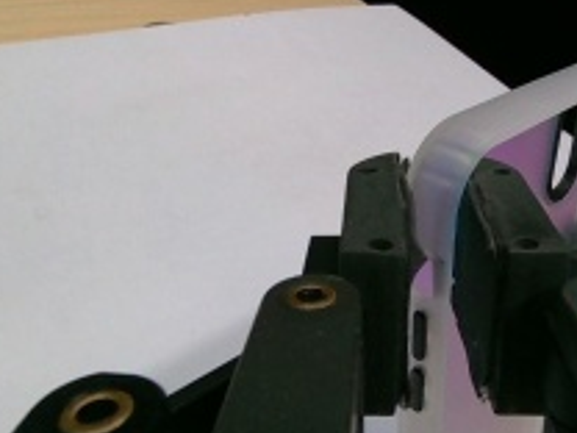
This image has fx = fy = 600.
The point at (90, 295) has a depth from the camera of twenty-nine centimetres.
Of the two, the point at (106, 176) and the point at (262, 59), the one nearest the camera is the point at (106, 176).
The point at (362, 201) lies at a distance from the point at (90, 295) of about twenty-two centimetres.
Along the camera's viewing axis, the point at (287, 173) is thirty-eight centimetres out.
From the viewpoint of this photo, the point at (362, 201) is nine centimetres away.
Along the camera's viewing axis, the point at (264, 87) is forty-four centimetres out.
